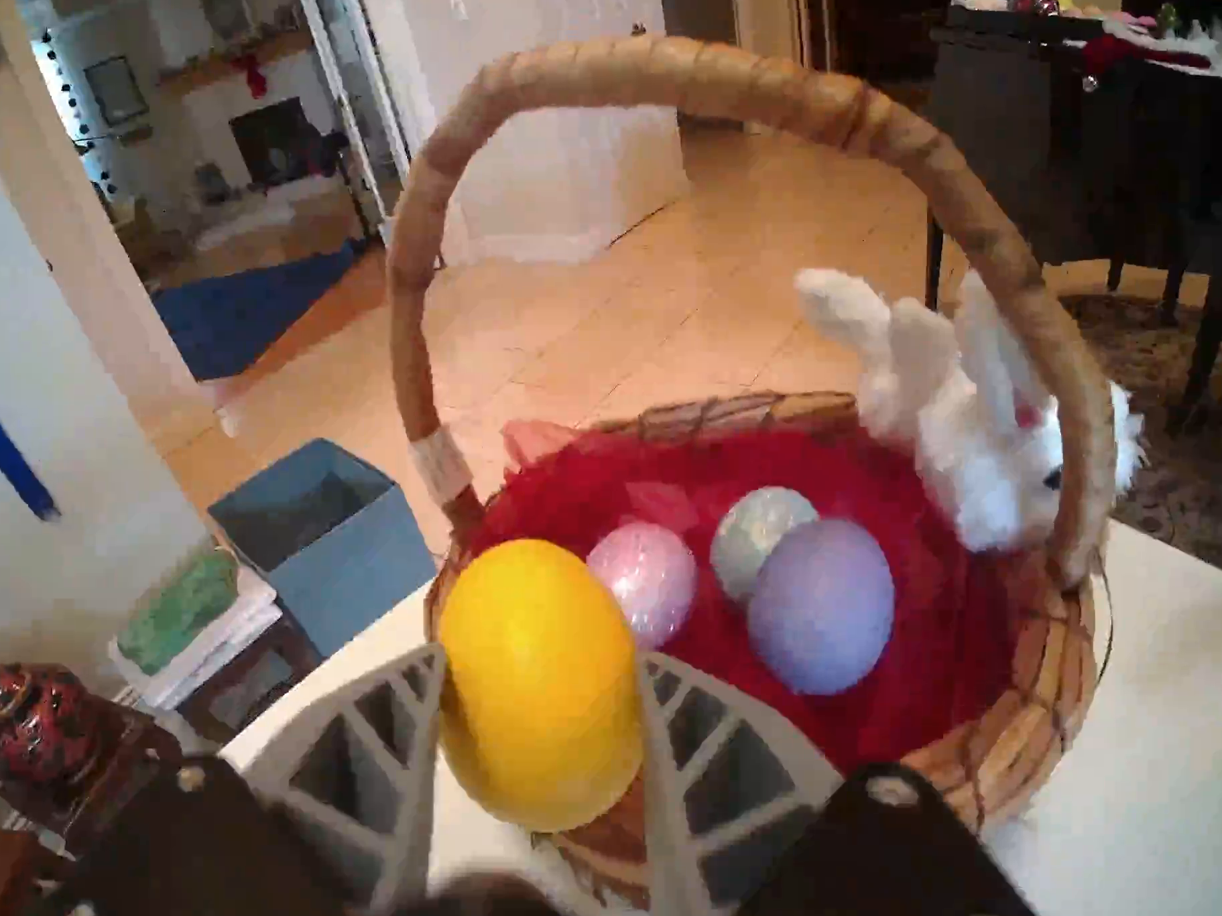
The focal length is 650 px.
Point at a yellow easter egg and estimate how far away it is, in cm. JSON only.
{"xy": [537, 685], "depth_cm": 11.6}
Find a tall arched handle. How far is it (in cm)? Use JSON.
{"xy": [710, 81], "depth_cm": 12.9}
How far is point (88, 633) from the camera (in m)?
1.203
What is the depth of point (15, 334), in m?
1.017
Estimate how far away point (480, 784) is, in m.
0.119
